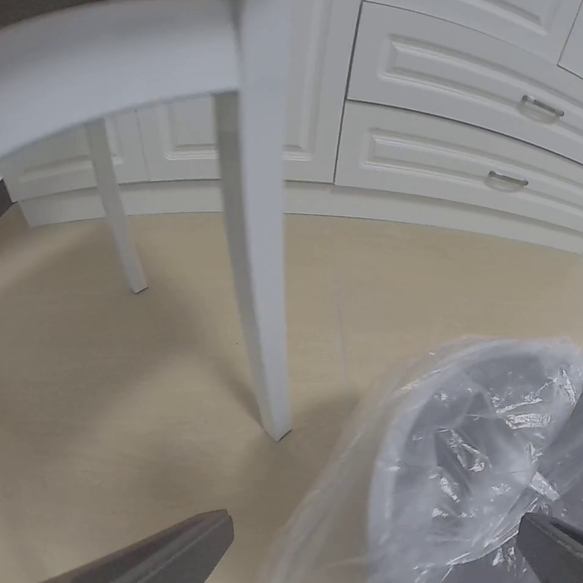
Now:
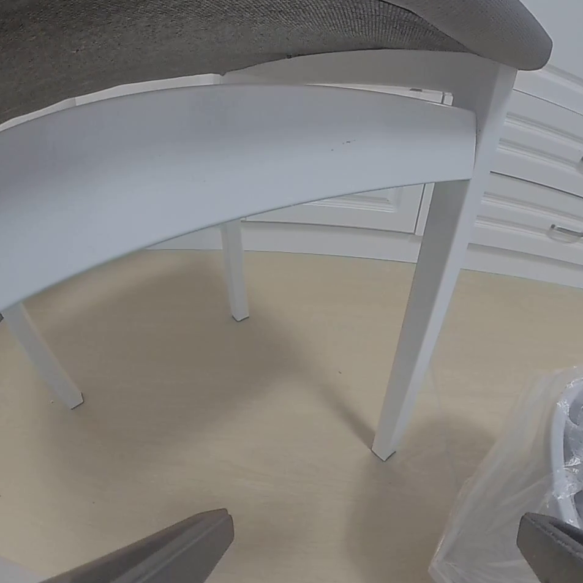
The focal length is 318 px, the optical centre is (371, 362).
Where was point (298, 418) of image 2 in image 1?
[188, 398]
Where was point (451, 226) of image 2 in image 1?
[239, 166]
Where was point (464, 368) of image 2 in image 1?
[378, 332]
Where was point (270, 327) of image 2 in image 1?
[169, 298]
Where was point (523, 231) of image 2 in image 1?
[457, 178]
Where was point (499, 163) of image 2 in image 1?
[425, 102]
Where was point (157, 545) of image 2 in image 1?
on the gripper
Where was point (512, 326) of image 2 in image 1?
[440, 282]
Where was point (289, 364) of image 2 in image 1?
[184, 337]
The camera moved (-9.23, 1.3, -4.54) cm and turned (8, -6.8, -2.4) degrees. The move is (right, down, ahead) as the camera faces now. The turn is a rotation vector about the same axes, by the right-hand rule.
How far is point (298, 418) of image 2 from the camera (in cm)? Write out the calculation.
In image 1: (188, 398)
Lens distortion: too large to triangulate
Depth ≈ 44.1 cm
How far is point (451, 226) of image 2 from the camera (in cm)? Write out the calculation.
In image 1: (239, 166)
Lens distortion: too large to triangulate
Depth ≈ 19.0 cm
